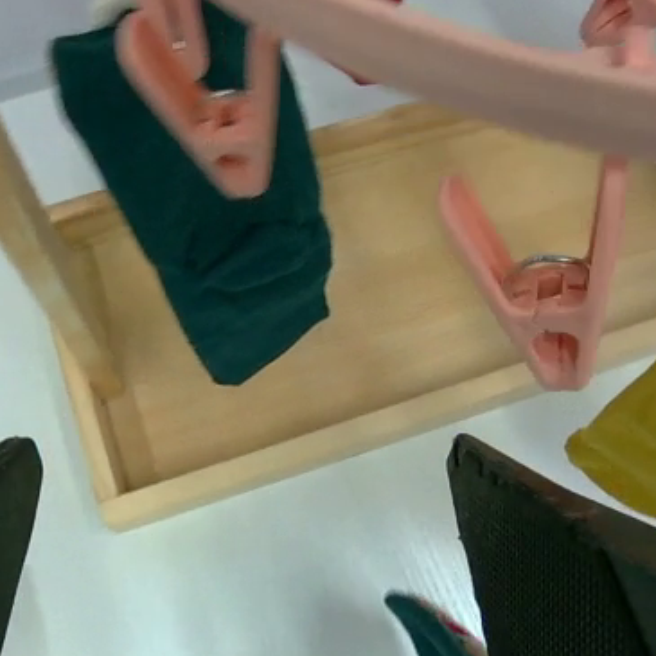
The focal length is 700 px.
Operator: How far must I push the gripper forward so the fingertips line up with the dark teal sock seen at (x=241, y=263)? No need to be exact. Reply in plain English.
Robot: To be level with the dark teal sock seen at (x=241, y=263), the gripper must still advance 6 in.
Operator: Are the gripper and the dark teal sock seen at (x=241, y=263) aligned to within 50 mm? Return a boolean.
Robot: false
